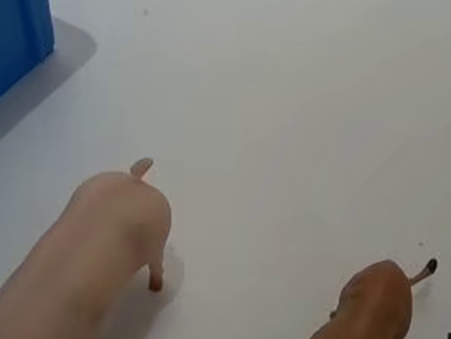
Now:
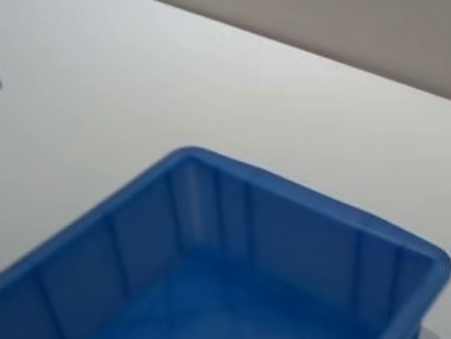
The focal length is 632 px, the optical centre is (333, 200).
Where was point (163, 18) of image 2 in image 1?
out of view
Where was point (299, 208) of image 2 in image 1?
out of view
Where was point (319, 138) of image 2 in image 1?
out of view
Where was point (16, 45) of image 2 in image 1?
out of view
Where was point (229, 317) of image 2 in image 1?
out of view
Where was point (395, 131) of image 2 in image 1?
out of view
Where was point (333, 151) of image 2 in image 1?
out of view
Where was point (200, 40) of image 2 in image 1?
out of view
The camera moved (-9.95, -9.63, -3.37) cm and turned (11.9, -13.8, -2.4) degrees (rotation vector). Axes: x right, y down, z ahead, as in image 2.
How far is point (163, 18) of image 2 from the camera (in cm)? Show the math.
In image 1: out of view, so can't triangulate
Depth ~ 68.0 cm
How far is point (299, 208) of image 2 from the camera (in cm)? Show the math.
In image 1: out of view, so can't triangulate
Depth ~ 34.7 cm
